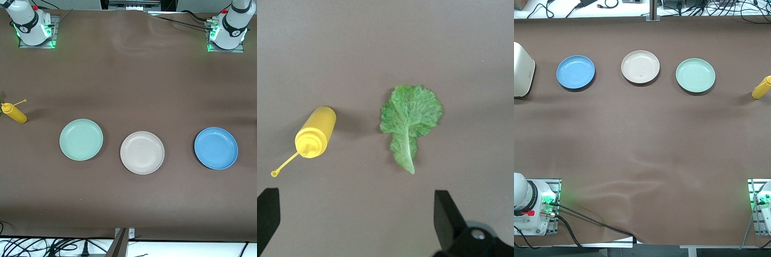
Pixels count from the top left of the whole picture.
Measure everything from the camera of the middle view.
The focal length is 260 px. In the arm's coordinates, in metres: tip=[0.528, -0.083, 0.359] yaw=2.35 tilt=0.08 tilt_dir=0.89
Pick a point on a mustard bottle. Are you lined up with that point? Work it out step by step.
Mustard bottle: pixel (316, 131)
Where the gripper would land: (367, 93)
Gap right in the picture ≈ -0.073 m
Gap up in the picture ≈ -0.029 m
Picture right, in the arm's axes = (cos(yaw), sin(yaw)) = (cos(2.35), sin(2.35)) = (-0.703, 0.711)
Picture up, in the arm's axes = (-sin(yaw), cos(yaw)) = (-0.711, -0.703)
Move = gap right × picture right + gap up × picture up = -0.073 × (-0.703, 0.711) + (-0.029) × (-0.711, -0.703) = (0.072, -0.032) m
New position = tip + move = (0.528, -0.083) + (0.072, -0.032) = (0.600, -0.115) m
Length of the move = √(0.072² + (-0.032)²) = 0.079 m
Lined up (within 0.02 m)? 0.079 ≥ 0.02, so no
